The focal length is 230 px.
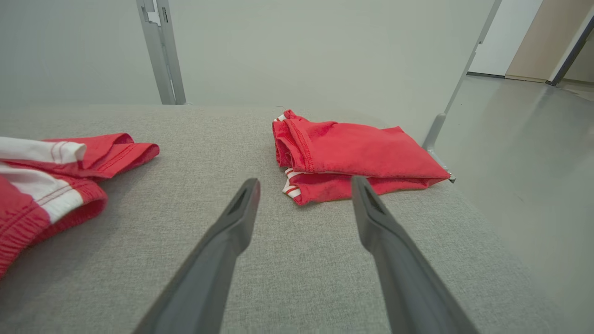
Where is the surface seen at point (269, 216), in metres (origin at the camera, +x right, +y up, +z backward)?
(-0.027, -0.048, -0.224)

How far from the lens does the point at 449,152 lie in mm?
1439

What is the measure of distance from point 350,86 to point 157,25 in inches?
23.35

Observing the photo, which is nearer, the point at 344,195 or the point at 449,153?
the point at 344,195

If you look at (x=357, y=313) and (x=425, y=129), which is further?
(x=425, y=129)

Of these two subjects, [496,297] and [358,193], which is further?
[496,297]

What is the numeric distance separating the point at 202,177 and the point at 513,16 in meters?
4.10

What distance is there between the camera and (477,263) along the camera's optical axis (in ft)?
0.71

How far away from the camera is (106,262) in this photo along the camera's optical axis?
0.17m

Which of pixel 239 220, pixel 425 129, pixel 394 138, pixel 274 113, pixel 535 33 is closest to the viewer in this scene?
pixel 239 220

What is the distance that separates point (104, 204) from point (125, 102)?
2.143 ft

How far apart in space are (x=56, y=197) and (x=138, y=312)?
0.322 ft

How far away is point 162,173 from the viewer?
25.0 cm

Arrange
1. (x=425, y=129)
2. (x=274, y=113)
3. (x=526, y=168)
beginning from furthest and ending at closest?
(x=526, y=168) → (x=425, y=129) → (x=274, y=113)

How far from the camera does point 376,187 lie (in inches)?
10.64

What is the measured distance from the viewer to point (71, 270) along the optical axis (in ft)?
0.54

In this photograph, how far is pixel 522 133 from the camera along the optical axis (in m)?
1.74

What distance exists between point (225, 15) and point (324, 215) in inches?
24.81

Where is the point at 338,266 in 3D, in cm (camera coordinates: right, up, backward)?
(3.4, -8.4, -19.4)

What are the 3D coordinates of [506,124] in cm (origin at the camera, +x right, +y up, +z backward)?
(177.5, 36.4, -189.5)

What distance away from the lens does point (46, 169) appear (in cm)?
16.3

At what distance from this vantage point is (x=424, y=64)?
76.6 cm

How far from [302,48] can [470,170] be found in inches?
48.43
